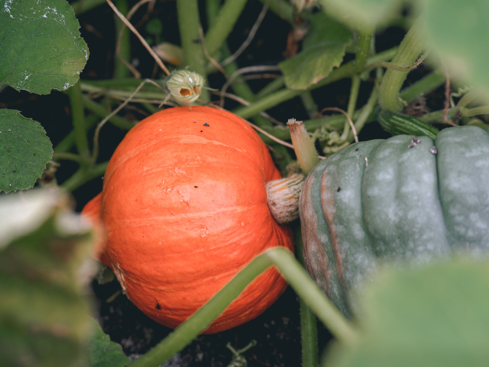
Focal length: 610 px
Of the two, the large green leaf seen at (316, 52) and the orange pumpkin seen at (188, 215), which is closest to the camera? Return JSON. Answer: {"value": "orange pumpkin"}
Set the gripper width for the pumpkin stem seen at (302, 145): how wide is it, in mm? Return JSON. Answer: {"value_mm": 19}
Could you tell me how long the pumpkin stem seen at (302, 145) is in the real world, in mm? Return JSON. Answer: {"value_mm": 52}
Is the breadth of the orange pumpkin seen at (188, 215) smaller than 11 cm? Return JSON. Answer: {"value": false}
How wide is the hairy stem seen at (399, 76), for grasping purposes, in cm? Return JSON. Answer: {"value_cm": 1.8}
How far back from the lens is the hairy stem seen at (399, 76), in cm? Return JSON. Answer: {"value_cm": 57.5}
